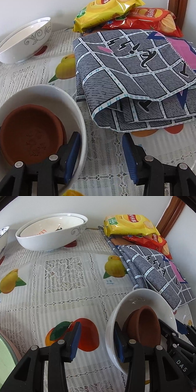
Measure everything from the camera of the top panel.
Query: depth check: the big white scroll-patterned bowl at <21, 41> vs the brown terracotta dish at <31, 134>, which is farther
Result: big white scroll-patterned bowl
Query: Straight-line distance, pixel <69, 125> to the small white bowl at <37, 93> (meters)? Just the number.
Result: 0.052
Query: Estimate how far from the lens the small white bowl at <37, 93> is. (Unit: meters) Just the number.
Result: 0.124
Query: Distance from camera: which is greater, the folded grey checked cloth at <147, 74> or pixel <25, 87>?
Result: pixel <25, 87>
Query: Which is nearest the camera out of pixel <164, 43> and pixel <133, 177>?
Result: pixel <133, 177>
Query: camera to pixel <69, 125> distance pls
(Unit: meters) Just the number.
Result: 0.118
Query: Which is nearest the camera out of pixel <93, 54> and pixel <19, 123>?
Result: pixel <19, 123>
